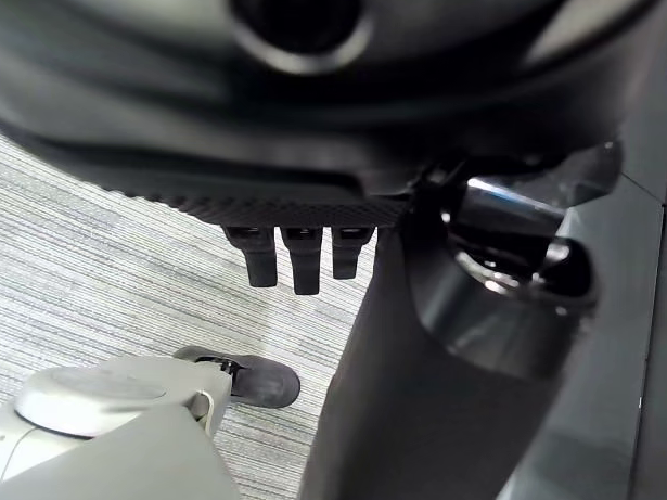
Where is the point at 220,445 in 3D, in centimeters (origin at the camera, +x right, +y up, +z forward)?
(-17.5, -30.6, 51.4)

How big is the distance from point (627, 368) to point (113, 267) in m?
0.848

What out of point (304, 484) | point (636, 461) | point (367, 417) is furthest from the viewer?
point (636, 461)

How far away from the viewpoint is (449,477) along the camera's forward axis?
2.62 inches

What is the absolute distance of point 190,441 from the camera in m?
0.182

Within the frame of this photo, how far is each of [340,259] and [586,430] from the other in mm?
606

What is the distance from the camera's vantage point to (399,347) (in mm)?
60

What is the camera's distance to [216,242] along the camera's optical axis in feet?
1.788

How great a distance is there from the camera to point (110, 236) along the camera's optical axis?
0.500m

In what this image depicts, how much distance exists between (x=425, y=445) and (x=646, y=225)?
782 millimetres

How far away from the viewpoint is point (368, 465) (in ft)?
0.235

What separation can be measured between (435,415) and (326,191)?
4.8cm

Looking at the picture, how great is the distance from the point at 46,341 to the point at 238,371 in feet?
0.840

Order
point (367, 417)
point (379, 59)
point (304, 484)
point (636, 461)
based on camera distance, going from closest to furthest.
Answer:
point (379, 59) → point (367, 417) → point (304, 484) → point (636, 461)

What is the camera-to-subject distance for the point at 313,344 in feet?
1.883

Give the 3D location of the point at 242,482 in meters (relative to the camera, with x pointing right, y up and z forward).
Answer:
(-0.143, -0.368, 0.516)

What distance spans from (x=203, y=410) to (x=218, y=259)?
316 millimetres

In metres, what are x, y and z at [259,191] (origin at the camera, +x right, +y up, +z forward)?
(-0.015, 0.012, 0.068)

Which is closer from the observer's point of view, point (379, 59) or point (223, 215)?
point (379, 59)

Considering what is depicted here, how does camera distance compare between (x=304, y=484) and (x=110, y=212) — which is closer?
(x=304, y=484)

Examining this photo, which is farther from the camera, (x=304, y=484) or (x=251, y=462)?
(x=251, y=462)

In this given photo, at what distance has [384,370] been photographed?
0.210ft

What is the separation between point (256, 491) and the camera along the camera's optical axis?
51.9cm
